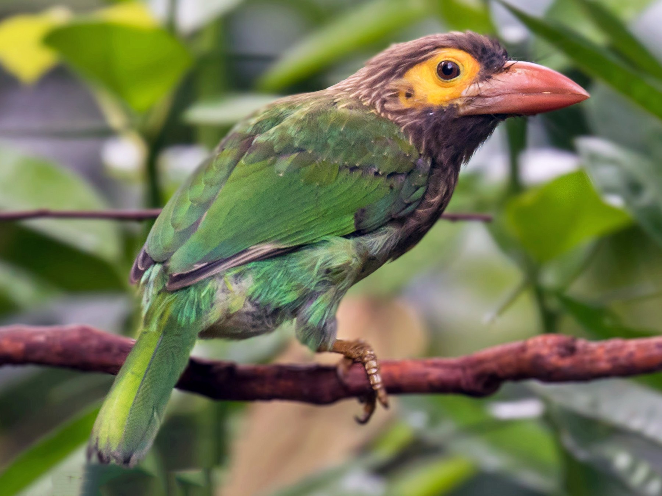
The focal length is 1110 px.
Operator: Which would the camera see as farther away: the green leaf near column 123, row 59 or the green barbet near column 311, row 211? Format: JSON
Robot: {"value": "green leaf"}
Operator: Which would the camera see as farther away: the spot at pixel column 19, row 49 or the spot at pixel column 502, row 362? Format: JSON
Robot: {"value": "spot at pixel column 19, row 49"}
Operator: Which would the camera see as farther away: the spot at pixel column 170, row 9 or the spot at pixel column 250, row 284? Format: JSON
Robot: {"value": "spot at pixel column 170, row 9"}
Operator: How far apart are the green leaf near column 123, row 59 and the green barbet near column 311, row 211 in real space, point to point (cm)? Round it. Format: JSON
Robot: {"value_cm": 20}
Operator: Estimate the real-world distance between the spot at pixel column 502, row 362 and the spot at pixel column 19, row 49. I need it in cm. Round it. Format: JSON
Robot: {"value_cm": 37}
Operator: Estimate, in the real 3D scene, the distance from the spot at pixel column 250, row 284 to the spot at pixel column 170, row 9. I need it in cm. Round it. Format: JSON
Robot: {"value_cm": 27}
